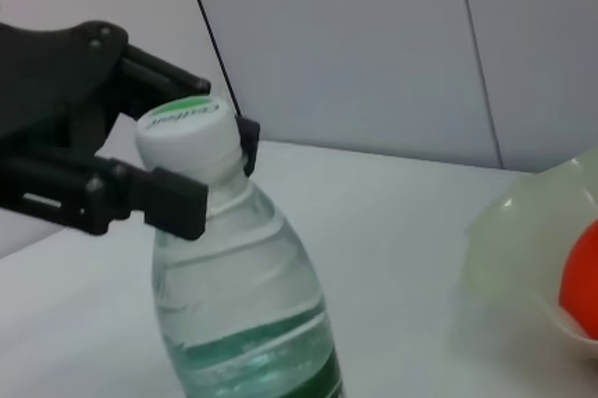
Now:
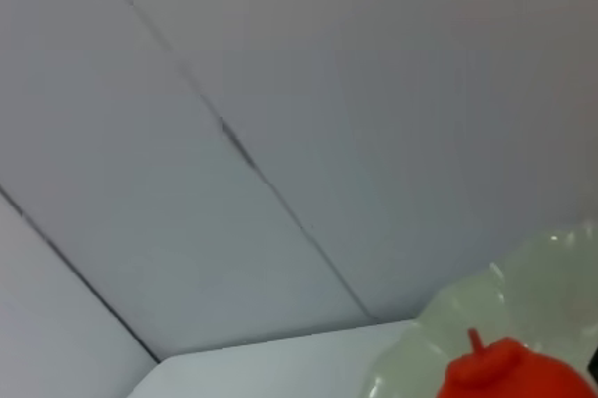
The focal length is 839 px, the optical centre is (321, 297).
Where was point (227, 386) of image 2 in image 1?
[321, 184]
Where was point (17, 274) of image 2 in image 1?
out of view
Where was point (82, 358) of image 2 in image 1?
hidden
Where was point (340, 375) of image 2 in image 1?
[451, 205]
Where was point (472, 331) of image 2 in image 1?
out of view
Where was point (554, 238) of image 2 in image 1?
out of view
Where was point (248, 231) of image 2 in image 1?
[411, 22]
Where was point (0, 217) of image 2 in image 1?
out of view
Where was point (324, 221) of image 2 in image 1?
[503, 34]
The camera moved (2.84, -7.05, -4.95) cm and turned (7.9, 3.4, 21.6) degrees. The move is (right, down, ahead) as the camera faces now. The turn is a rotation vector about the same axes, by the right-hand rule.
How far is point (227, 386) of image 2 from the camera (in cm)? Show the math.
In image 1: (321, 184)
Lens distortion: small
With the camera's turn undone = (321, 184) rotated by (-7.9, -3.4, -21.6) degrees = (253, 315)
Parallax in y = 315 - 386 = -71 px
Pixels from centre = 315 - 297 = 18 px
Depth = (focal length × move down - pixels from centre × move ahead) / parallax = (839 × (-7.05) - 18 × (-4.95)) / (-71) = (-5914.95 - (-89.1)) / (-71) = -5825.85 / (-71) = 82.1 cm
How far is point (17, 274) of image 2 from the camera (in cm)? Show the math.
In image 1: out of view, so can't triangulate
Depth by eye ≈ 92.9 cm
